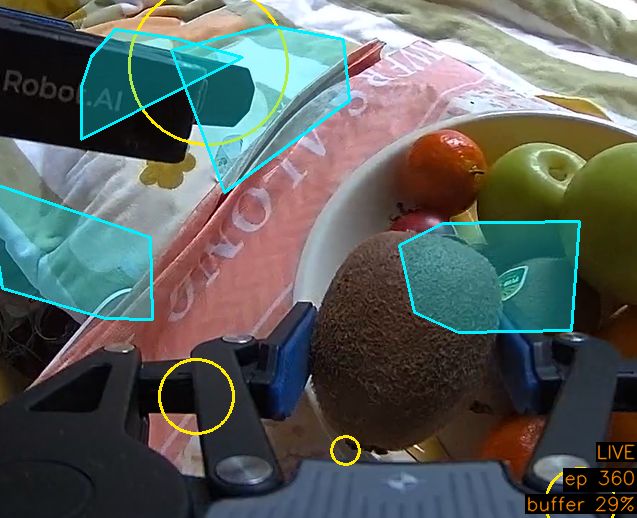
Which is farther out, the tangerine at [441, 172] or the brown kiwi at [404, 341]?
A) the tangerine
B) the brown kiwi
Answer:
A) the tangerine
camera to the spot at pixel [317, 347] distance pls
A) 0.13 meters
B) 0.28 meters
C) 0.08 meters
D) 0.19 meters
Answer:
A) 0.13 meters
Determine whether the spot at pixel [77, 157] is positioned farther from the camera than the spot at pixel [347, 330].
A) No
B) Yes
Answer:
B) Yes
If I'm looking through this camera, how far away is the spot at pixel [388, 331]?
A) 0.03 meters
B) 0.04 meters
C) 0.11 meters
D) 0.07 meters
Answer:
C) 0.11 meters
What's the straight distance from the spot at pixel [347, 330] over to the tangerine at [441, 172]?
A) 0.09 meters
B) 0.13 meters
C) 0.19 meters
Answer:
B) 0.13 meters
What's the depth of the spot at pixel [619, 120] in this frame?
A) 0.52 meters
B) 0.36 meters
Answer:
A) 0.52 meters
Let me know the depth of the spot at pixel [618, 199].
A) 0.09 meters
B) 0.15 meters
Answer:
B) 0.15 meters
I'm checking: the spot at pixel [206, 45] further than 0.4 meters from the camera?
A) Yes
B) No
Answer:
A) Yes
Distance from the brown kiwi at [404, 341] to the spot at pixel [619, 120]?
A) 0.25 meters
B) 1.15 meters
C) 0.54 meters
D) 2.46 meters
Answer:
C) 0.54 meters
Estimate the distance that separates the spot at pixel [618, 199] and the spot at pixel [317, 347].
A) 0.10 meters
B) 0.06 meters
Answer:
A) 0.10 meters
